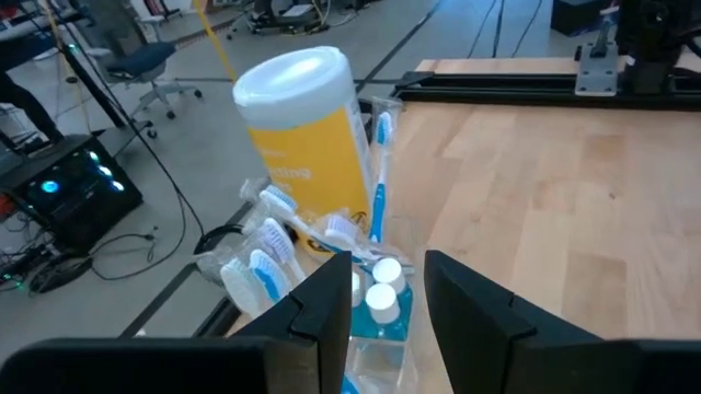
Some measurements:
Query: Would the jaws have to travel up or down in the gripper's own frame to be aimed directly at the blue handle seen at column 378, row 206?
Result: Down
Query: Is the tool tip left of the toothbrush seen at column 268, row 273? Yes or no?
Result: No
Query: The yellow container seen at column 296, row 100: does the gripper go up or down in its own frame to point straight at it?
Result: Up
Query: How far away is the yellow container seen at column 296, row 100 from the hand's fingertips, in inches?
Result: 7.9 in
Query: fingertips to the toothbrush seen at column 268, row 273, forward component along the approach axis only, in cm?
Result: 7.5 cm
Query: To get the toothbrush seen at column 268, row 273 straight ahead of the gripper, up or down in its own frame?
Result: Down
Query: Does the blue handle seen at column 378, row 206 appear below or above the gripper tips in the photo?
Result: Above
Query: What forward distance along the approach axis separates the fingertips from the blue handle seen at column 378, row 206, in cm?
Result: 21.6 cm
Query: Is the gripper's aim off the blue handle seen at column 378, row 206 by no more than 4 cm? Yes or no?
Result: No
